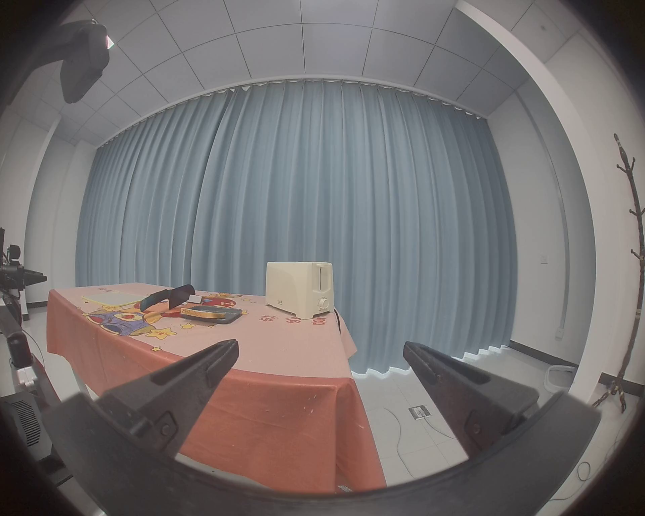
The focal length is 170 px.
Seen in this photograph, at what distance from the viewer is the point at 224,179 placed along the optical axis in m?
1.28

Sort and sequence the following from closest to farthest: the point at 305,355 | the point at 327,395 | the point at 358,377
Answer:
the point at 327,395 → the point at 305,355 → the point at 358,377

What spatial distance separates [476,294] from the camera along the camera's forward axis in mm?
1290

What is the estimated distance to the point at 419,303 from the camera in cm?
128.0

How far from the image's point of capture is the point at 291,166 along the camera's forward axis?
131.8cm

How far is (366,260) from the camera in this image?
1.30 m

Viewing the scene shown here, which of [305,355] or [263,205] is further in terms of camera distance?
[263,205]

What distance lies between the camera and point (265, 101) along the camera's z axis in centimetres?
134.9

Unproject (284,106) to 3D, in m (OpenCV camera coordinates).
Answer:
(-0.369, -1.475, 1.357)

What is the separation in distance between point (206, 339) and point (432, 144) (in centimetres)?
207.4

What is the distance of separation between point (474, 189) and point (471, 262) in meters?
0.73

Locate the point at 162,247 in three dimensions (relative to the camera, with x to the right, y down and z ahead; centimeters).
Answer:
(-149.4, -9.5, 126.9)

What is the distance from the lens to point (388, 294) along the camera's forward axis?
4.221 feet

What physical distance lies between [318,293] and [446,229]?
138.3 centimetres

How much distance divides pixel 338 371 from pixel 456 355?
69.06 inches

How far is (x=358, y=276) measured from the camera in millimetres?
1297

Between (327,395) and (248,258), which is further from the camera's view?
(248,258)

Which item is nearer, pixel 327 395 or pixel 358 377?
pixel 327 395

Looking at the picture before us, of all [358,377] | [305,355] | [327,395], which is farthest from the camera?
[358,377]

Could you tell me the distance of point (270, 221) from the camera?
1297 millimetres

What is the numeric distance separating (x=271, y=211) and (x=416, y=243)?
117.3 centimetres

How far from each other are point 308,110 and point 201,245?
1.57 metres

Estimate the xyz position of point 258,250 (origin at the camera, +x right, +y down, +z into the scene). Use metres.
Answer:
(-0.484, -0.057, 1.277)
